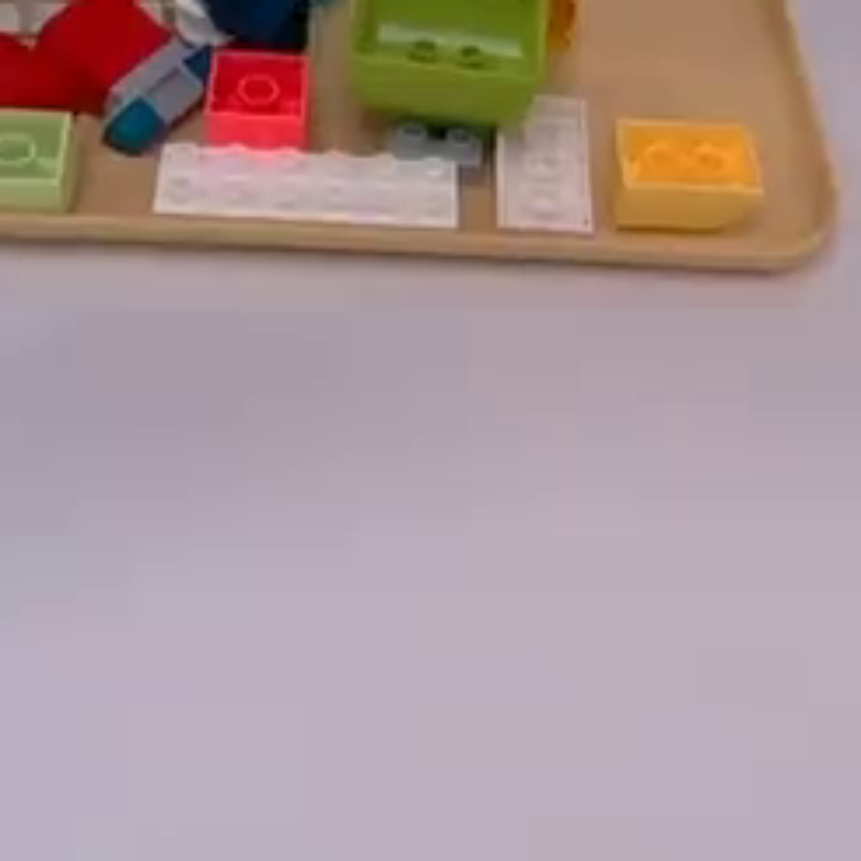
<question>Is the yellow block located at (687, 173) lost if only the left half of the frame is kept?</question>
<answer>yes</answer>
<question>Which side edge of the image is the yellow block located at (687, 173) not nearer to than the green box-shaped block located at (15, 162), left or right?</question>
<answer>left</answer>
